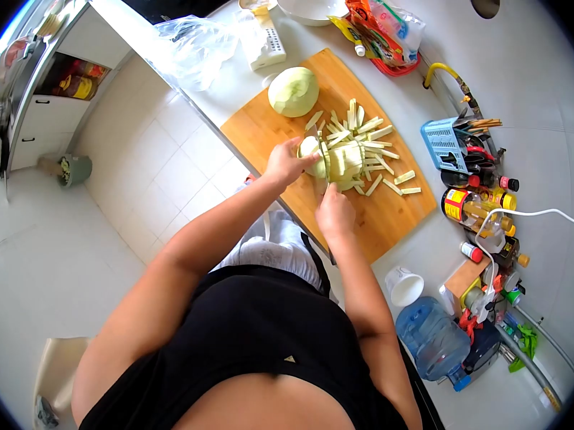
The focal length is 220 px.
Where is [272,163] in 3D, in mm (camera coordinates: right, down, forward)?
(-26, -96, 398)

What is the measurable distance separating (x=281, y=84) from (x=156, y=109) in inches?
49.67

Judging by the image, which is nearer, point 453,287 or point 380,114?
point 380,114

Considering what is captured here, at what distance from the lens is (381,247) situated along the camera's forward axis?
0.597m

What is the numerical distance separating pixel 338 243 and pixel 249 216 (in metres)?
0.169

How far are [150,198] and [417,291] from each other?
1623mm

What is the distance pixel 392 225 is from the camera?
1.859ft

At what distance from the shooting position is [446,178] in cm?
53.2

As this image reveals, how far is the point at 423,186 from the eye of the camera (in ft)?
1.785

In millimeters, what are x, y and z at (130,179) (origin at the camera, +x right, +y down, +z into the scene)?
(-1128, -265, 1281)

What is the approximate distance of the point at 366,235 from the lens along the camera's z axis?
57.8cm

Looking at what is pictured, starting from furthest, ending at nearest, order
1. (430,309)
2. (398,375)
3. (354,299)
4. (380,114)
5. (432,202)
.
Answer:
(430,309), (432,202), (380,114), (354,299), (398,375)

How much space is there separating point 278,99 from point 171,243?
347 millimetres

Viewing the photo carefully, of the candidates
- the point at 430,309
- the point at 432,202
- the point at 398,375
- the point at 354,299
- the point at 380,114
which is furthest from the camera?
the point at 430,309

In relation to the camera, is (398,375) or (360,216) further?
(360,216)

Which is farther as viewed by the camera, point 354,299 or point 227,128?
point 227,128

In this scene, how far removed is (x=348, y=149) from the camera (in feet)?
1.548

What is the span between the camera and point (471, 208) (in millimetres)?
450

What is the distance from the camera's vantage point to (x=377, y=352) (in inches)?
10.26

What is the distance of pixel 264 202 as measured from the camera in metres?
0.381

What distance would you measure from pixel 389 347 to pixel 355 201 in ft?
1.205

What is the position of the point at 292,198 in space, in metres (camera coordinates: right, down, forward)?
(0.013, -0.039, 0.529)

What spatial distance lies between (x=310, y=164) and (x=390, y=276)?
1.422 feet
